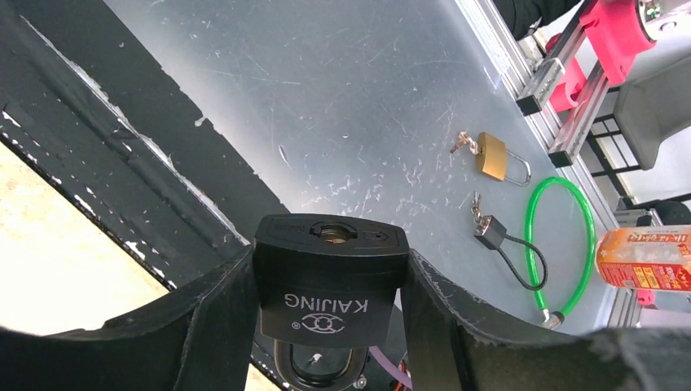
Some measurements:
<question>How far off is pixel [116, 89] from the brass padlock at [492, 155]? In centimetres, please. Reply in plain English.</question>
<answer>From the brass padlock at [492, 155] to pixel [116, 89] it is 41.9 cm.</answer>
<question>Between pixel [448, 183] and the black KAIJING padlock at [330, 284], what's closest to the camera? Reply in plain English.</question>
<answer>The nearer to the camera, of pixel [448, 183] and the black KAIJING padlock at [330, 284], is the black KAIJING padlock at [330, 284].</answer>
<question>For the brass padlock at [492, 155] and pixel [116, 89], whose distance to the camera is larger? Reply in plain English.</question>
<answer>Of the brass padlock at [492, 155] and pixel [116, 89], the camera is farther from the brass padlock at [492, 155].</answer>
<question>So how far is pixel [591, 252] from the black KAIJING padlock at [330, 284]? In centimetres, please. Reply in plain English.</question>
<answer>Going straight from pixel [591, 252] to the black KAIJING padlock at [330, 284] covers 62.4 cm.</answer>
<question>Looking at this photo, what's the depth of pixel [132, 339]? In centimetres, please. Reply in plain English.</question>
<answer>The distance from the camera to pixel [132, 339] is 5.6 cm.</answer>
<question>Could you work out the distance between pixel [132, 339] and pixel [569, 149]? In centimetres, please. Reply in plain English.</question>
<answer>The Euclidean distance from pixel [132, 339] to pixel [569, 149] measures 65.0 cm.</answer>
